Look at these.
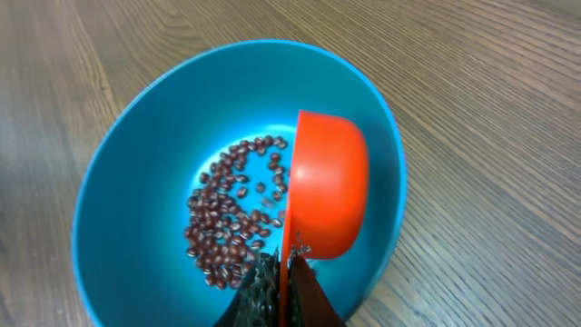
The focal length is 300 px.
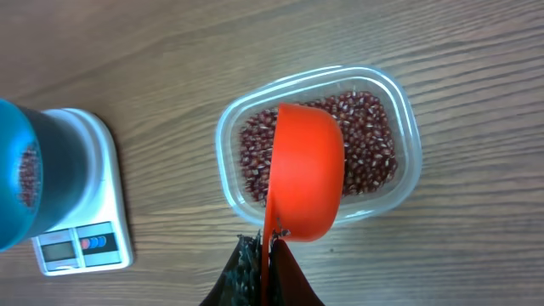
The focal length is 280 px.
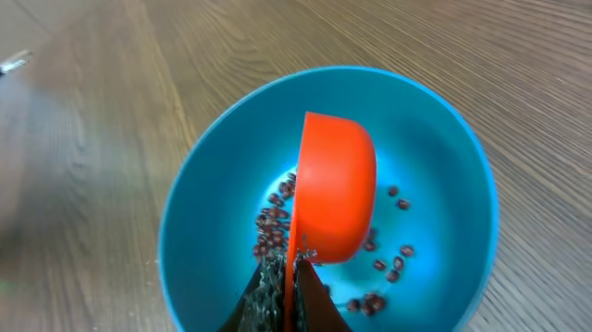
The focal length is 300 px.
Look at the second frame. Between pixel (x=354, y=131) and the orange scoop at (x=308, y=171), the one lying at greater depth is pixel (x=354, y=131).
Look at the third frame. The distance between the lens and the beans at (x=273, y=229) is 8.3 inches.
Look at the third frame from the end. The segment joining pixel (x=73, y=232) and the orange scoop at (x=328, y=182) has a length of 5.4 inches.
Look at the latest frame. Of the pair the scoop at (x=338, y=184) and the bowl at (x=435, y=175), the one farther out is the bowl.
